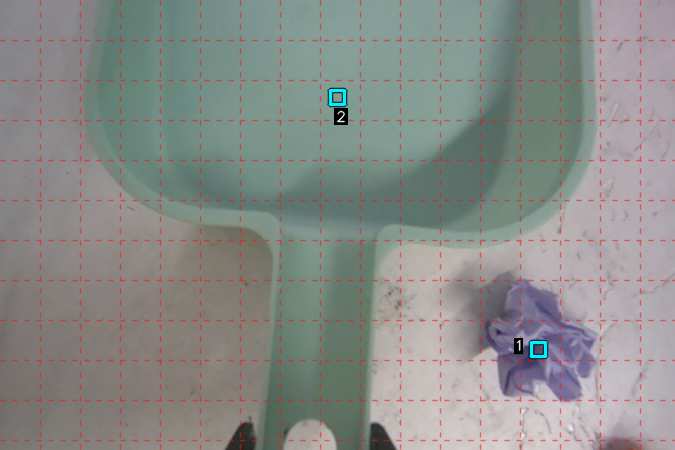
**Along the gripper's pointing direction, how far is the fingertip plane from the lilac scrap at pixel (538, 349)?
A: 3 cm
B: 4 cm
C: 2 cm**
C: 2 cm

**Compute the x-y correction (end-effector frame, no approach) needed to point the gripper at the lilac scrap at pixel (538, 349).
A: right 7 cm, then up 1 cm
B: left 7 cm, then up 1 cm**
A: right 7 cm, then up 1 cm

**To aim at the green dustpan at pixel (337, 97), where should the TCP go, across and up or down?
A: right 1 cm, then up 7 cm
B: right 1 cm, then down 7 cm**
A: right 1 cm, then up 7 cm

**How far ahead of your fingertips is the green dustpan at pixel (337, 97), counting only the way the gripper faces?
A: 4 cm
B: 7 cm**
B: 7 cm

